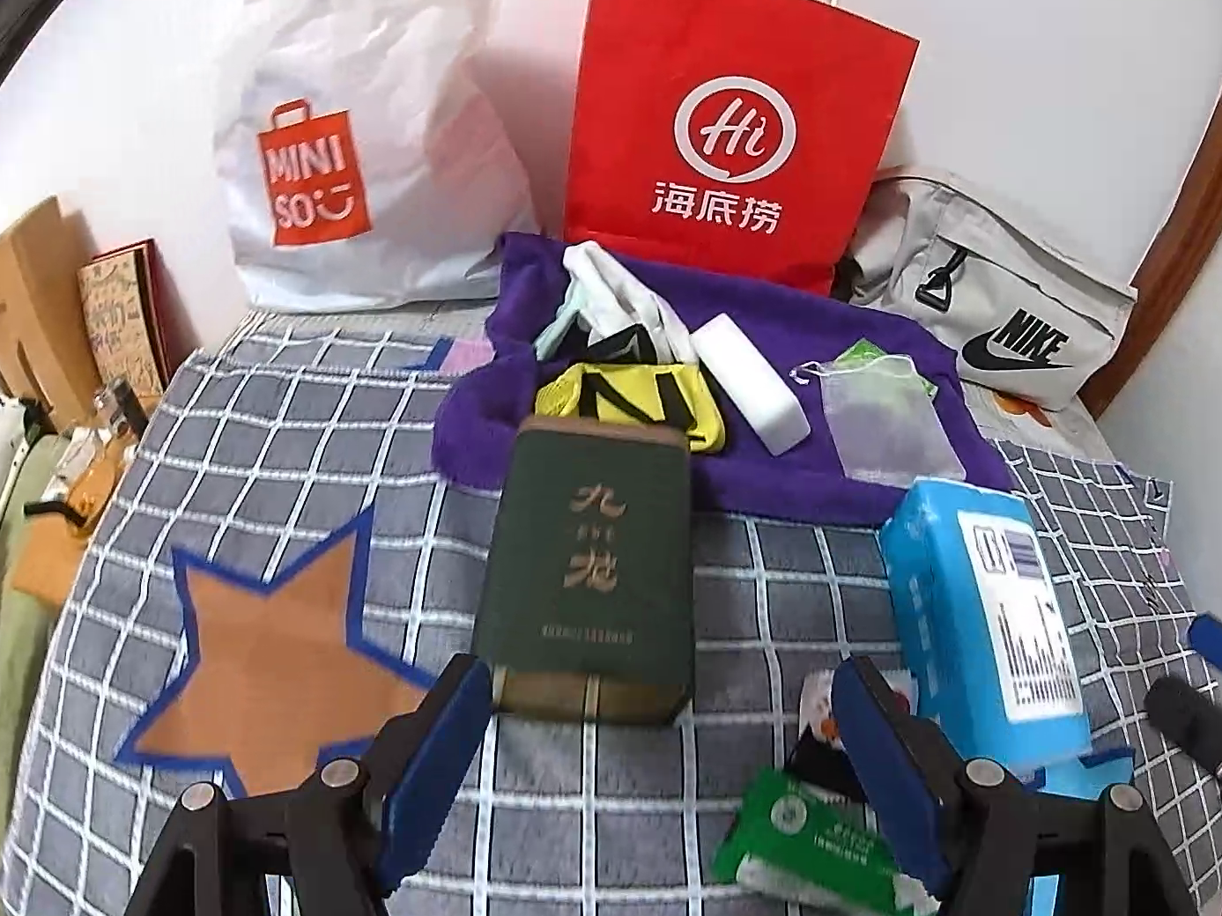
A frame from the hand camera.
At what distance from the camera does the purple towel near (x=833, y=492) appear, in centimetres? ~28.2 centimetres.
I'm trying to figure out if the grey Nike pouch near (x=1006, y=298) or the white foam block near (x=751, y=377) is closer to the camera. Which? The white foam block.
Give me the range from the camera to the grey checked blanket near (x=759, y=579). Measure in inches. ~11.0 inches.
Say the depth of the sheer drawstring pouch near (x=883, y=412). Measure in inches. ~13.6 inches.
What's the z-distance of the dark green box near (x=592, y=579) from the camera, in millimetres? ~191 millimetres.
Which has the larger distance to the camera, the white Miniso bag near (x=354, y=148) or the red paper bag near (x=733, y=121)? The red paper bag.
